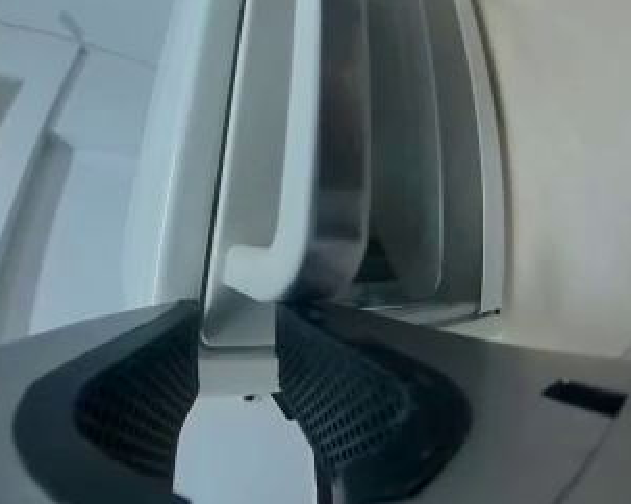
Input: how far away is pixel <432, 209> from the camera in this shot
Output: Somewhere near 0.239 meters.
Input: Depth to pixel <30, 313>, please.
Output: Depth: 0.961 meters.
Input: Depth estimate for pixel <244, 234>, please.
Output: The depth is 0.123 meters.
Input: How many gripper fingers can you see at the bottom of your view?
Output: Two fingers.
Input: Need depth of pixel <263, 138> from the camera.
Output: Somewhere near 0.116 meters.
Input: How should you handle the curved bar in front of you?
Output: Close your fingers around the bar gently but firmly, then pull slowly and steadily without twisting it.
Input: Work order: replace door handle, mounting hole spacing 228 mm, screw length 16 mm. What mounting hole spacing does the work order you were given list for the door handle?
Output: The work order lists a mounting hole spacing of 228 mm.
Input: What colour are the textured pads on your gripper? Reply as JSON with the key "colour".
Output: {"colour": "black"}
